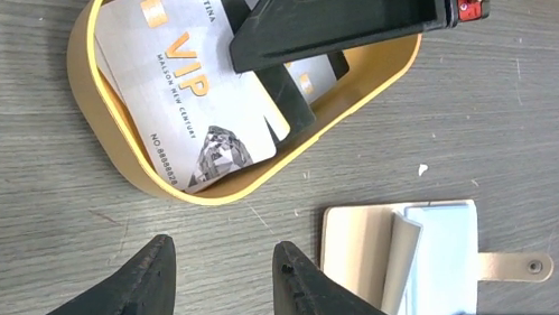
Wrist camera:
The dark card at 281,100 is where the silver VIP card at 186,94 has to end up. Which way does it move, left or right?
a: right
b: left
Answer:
a
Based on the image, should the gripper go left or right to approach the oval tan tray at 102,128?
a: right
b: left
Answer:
b
